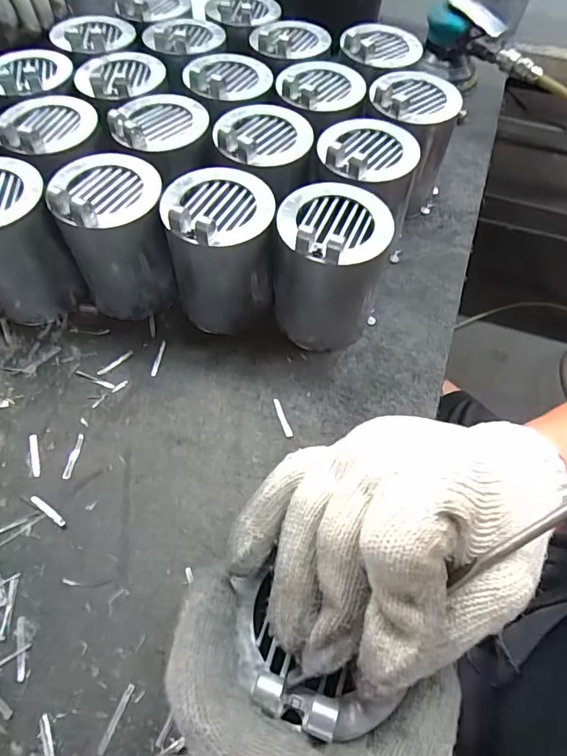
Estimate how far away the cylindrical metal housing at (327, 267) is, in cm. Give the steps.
Edge pixels: (333, 182), (333, 351)
Actual span ≈ 14.5 cm
Apparent span = 351 - 182 = 169 px
Focal length ≈ 470 px
Distance = focal length × actual span / apparent span = 470 × 14.5 / 169 = 40.3 cm
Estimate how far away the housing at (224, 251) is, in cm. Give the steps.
Edge pixels: (216, 167), (216, 334)
Actual span ≈ 14.7 cm
Apparent span = 334 - 167 = 167 px
Distance = focal length × actual span / apparent span = 470 × 14.7 / 167 = 41.4 cm
